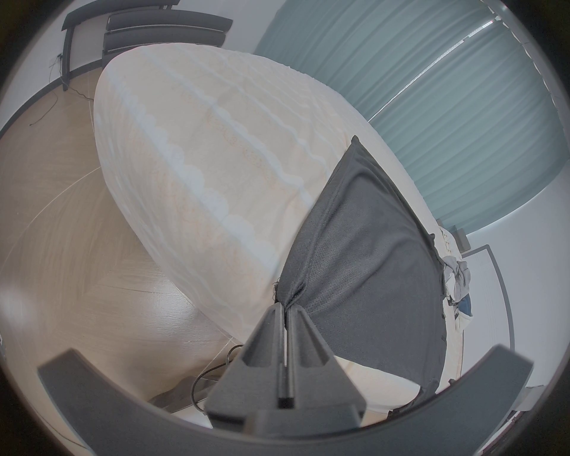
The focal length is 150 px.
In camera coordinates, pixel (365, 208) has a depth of 0.217 meters.
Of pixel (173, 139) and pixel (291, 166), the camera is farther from pixel (291, 166).
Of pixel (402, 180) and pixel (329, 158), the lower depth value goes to pixel (329, 158).
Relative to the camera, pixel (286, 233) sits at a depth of 0.126 meters.
